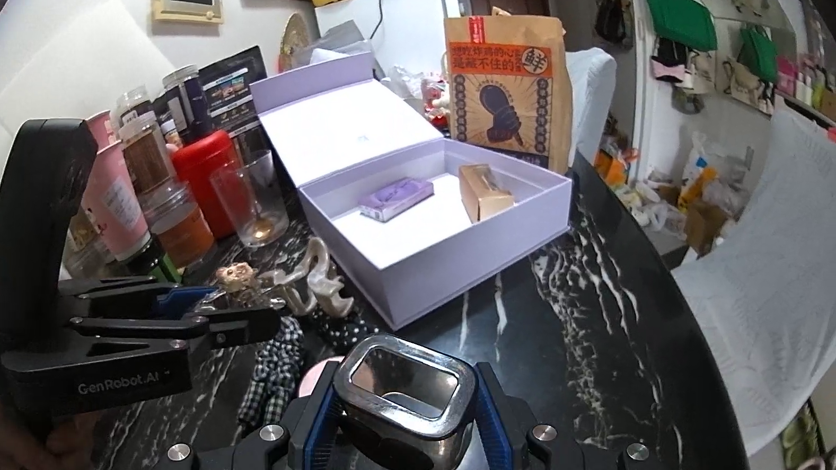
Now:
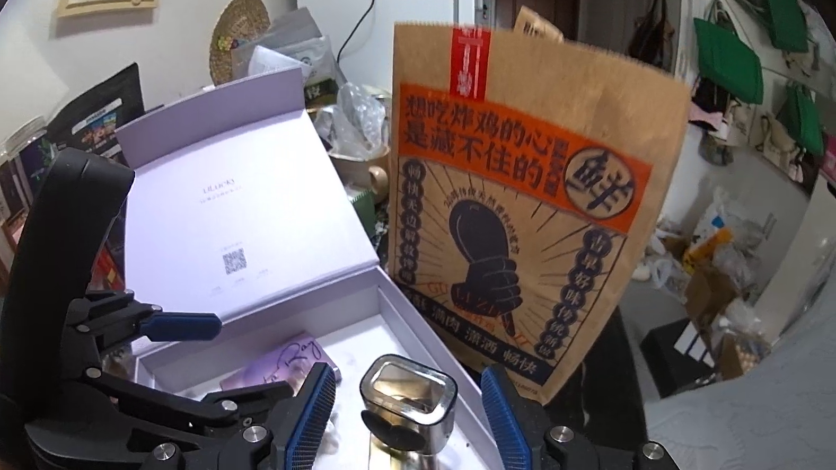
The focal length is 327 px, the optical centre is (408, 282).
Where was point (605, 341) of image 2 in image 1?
[584, 174]
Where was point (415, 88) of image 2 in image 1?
[456, 43]
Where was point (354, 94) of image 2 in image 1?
[400, 71]
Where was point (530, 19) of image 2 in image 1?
[498, 10]
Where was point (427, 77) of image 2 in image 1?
[460, 38]
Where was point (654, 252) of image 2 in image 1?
[649, 201]
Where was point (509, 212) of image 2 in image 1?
[505, 84]
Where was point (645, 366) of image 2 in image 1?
hidden
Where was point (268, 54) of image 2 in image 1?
[327, 53]
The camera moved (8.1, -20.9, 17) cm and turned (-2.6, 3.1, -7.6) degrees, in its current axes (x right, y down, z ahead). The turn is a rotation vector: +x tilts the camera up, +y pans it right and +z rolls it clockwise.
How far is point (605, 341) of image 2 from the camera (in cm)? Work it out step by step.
In image 1: (584, 174)
Lens distortion: too large to triangulate
Estimated depth ≈ 27.0 cm
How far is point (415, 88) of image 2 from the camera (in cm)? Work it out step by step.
In image 1: (456, 43)
Lens distortion: too large to triangulate
Estimated depth ≈ 15.5 cm
